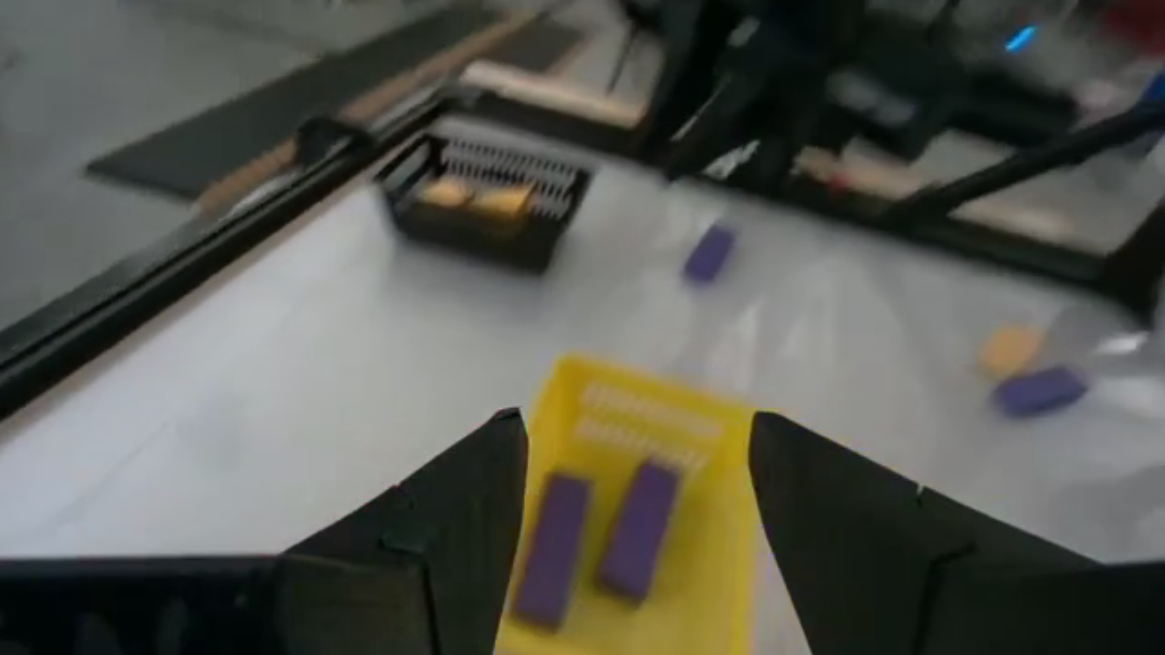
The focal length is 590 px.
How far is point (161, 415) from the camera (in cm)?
32.8
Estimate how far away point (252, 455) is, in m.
0.318
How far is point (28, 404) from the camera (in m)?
0.320
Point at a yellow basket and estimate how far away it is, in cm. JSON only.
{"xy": [616, 417], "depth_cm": 35.5}
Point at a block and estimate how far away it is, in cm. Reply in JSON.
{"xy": [1038, 392], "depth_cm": 46.2}
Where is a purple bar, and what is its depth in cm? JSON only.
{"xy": [648, 501], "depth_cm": 31.8}
